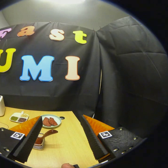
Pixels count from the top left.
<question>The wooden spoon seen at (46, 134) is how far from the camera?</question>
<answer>Depth: 0.206m.</answer>
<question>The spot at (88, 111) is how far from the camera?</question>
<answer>Depth: 0.882m.</answer>
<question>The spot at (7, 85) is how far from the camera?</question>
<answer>Depth: 0.463m.</answer>
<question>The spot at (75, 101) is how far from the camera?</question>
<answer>Depth: 0.828m.</answer>
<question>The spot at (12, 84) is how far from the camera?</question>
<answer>Depth: 0.498m.</answer>
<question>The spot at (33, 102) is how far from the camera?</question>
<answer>Depth: 0.615m.</answer>
